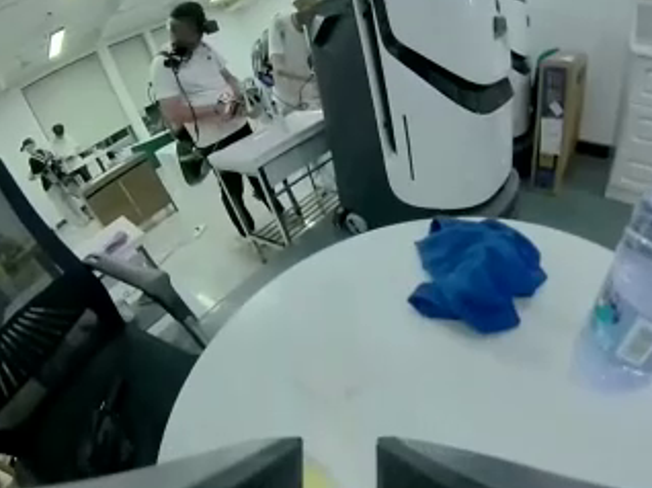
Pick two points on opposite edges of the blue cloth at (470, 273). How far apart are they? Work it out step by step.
Real span ≈ 11.2 cm
Opposite edges: (421, 267), (541, 284)
Apparent span = √((541 − 421)² + (284 − 267)²) = 121 px
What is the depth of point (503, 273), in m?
0.23
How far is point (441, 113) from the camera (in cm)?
87.0
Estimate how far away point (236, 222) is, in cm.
201.4
